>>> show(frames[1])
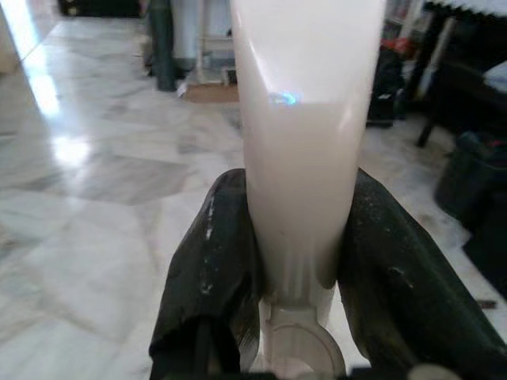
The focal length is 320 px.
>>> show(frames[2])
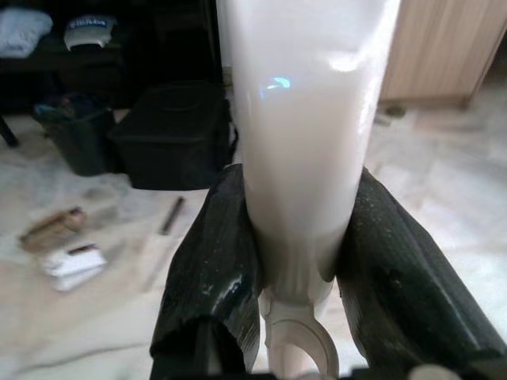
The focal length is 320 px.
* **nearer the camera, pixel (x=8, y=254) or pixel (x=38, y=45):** pixel (x=8, y=254)
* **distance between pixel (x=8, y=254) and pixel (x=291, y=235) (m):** 1.246
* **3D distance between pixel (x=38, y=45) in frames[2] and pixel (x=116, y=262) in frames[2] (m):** 0.873
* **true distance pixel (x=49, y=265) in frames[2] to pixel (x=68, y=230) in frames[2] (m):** 0.141
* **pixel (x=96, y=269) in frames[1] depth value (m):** 0.921
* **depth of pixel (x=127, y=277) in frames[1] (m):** 0.909
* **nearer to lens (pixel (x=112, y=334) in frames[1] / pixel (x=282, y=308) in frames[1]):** pixel (x=282, y=308) in frames[1]
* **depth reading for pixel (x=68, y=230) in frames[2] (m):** 1.027
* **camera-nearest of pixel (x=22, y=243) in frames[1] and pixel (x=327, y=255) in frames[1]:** pixel (x=327, y=255) in frames[1]
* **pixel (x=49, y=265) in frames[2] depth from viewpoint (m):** 0.914
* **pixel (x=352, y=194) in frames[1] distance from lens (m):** 0.064
